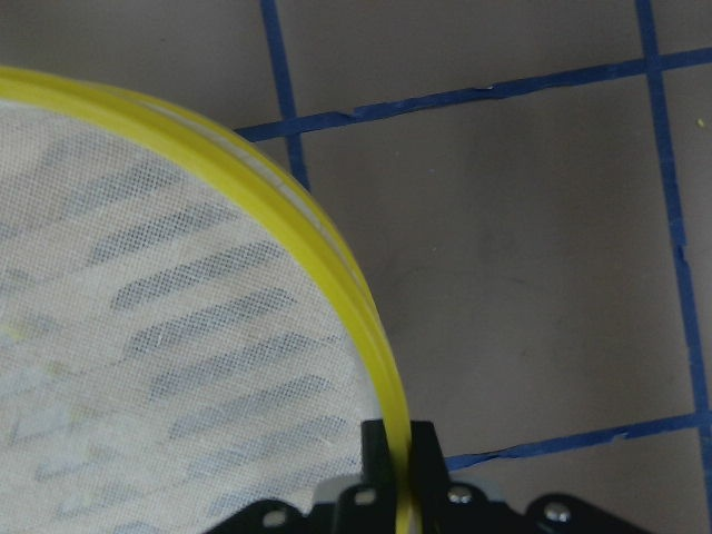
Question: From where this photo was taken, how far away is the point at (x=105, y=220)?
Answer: 152 millimeters

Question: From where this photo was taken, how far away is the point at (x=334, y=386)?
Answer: 165 millimeters

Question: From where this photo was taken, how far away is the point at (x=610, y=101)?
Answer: 332 millimeters

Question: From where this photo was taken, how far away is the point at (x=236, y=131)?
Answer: 329 millimeters

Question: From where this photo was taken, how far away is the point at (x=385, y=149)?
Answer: 333 millimeters

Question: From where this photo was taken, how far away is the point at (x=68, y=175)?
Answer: 147 millimeters

